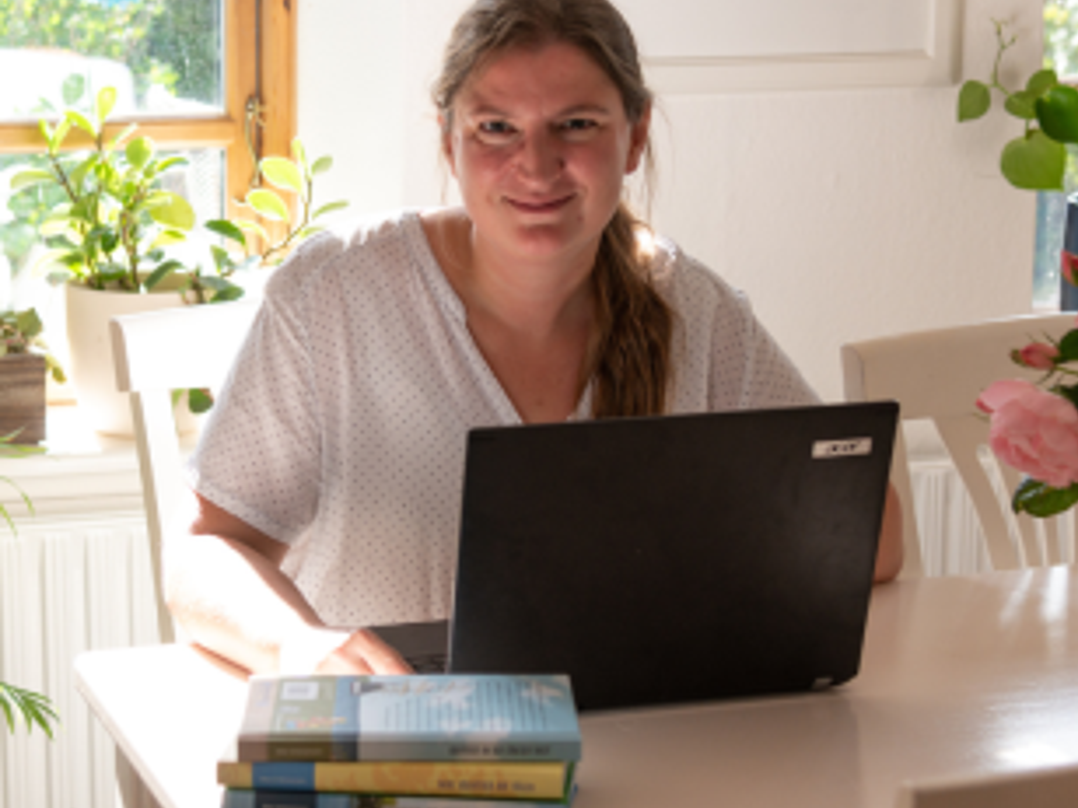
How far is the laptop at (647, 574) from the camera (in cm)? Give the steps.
Endpoints: (454, 574), (876, 545)
Real size: about 29.7 cm
Apparent size = sqrt((876 - 454)^2 + (574 - 545)^2) = 423 px
Focal length: about 2150 px
Depth = focal length * real size / apparent size = 2150 * 29.7 / 423 = 151.0 cm
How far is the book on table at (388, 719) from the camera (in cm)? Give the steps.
Endpoints: (242, 716), (578, 719)
Real size: about 21.0 cm
Apparent size = sqrt((578 - 242)^2 + (719 - 716)^2) = 336 px
Depth = focal length * real size / apparent size = 2150 * 21.0 / 336 = 134.4 cm
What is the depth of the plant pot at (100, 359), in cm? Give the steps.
Endpoints: (123, 291), (123, 436)
Real size: about 17.7 cm
Apparent size = 436 - 291 = 145 px
Depth = focal length * real size / apparent size = 2150 * 17.7 / 145 = 262.4 cm
